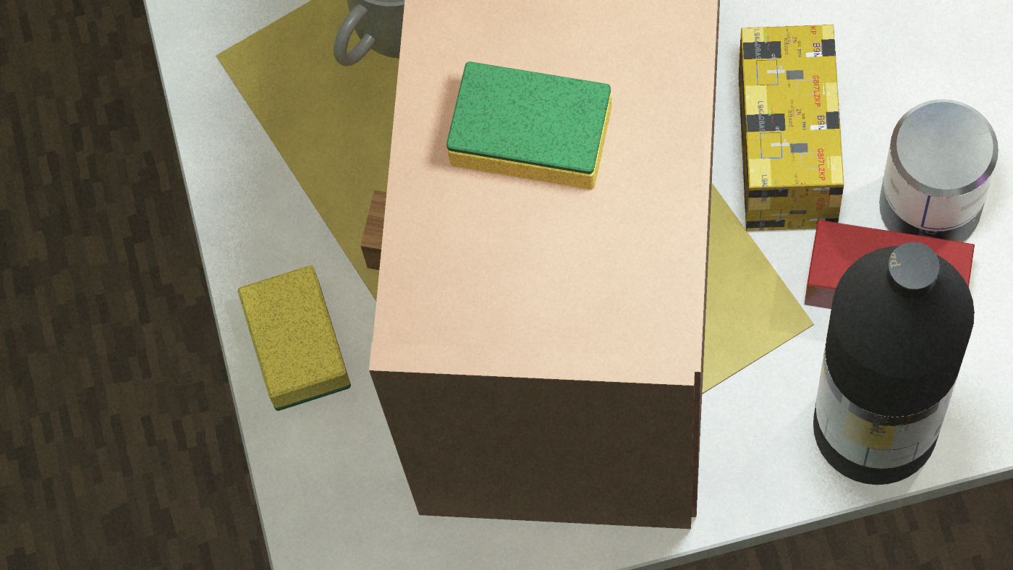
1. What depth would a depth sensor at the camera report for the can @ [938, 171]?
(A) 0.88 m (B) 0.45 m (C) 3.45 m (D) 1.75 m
D
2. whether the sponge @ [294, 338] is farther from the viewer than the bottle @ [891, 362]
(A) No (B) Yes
B
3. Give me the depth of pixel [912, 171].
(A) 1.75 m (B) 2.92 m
A
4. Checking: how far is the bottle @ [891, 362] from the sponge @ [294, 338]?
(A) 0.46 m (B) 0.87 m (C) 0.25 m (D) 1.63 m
A
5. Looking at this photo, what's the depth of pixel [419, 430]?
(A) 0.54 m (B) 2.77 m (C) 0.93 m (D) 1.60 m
D
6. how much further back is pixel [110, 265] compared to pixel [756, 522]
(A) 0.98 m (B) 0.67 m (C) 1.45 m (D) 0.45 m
A
